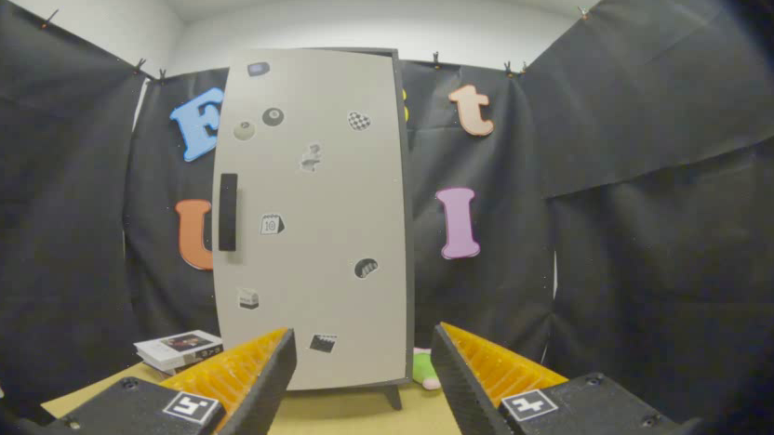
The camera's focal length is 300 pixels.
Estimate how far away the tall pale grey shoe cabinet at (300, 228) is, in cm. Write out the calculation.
Real size: about 37.1 cm
Edge pixels: (210, 230), (406, 226)
Apparent size = sqrt((406 - 210)^2 + (230 - 226)^2) = 196 px
Depth = focal length * real size / apparent size = 300 * 37.1 / 196 = 56.8 cm
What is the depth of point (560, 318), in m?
1.028
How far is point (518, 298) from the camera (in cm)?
111.6
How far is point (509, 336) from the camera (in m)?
1.105
